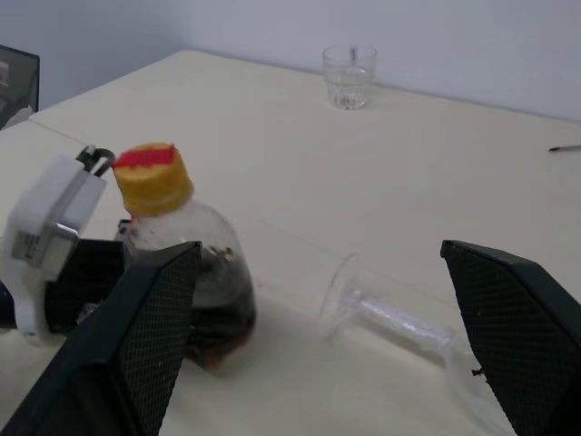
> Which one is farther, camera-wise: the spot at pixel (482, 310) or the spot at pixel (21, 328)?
the spot at pixel (21, 328)
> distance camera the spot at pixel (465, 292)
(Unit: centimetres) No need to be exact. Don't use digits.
nine centimetres
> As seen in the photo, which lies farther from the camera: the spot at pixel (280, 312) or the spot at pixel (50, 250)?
the spot at pixel (280, 312)
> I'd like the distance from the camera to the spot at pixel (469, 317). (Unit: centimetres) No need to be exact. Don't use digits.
nine centimetres
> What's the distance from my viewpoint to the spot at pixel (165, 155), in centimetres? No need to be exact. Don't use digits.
fifteen centimetres
